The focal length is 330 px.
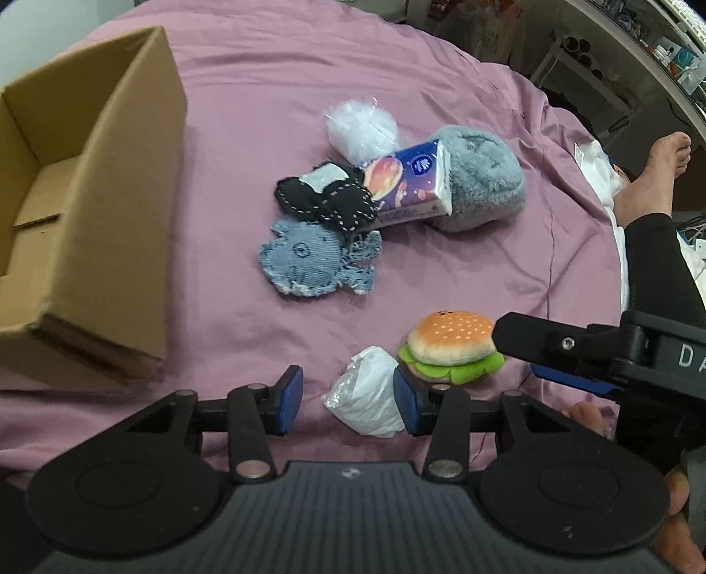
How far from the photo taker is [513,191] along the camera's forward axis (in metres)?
0.192

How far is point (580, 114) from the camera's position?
68.9cm

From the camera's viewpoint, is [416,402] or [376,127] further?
[376,127]

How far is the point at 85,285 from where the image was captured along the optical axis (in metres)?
0.078

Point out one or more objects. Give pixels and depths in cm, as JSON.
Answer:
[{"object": "open cardboard box", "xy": [119, 185], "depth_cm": 10.2}, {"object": "crumpled white plastic bag", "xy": [369, 393], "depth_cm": 14.1}, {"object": "grey fluffy slipper", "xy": [481, 181], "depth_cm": 18.8}, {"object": "tissue pack", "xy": [408, 185], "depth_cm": 17.7}, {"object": "denim plush", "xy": [313, 262], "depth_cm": 17.6}, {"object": "black stitched plush", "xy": [327, 198], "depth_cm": 18.5}]

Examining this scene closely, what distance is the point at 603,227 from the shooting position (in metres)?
0.294

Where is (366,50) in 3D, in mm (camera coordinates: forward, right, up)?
(321, 21, 300)

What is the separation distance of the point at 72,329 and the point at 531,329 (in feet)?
0.503

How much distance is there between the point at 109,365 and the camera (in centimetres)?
9.6

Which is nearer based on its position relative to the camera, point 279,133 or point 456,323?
point 456,323

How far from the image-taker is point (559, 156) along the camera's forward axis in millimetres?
323

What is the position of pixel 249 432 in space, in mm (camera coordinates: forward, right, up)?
(73, -25, -34)

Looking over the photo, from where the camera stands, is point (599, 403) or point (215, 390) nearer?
point (215, 390)

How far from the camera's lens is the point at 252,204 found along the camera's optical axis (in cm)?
19.9

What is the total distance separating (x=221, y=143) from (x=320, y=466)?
0.759 ft

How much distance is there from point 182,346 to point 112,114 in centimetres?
11.8

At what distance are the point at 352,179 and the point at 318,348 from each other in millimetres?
104

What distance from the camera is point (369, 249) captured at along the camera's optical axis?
184 millimetres
